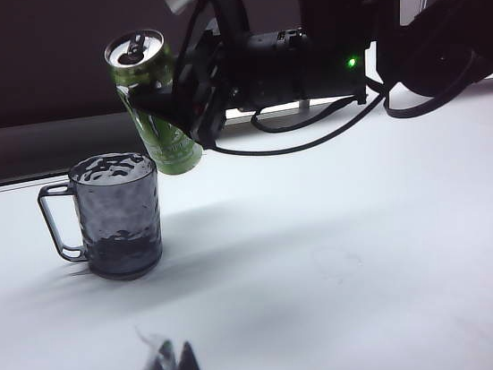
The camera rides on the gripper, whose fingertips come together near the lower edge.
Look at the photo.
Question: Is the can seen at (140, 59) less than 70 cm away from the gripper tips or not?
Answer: Yes

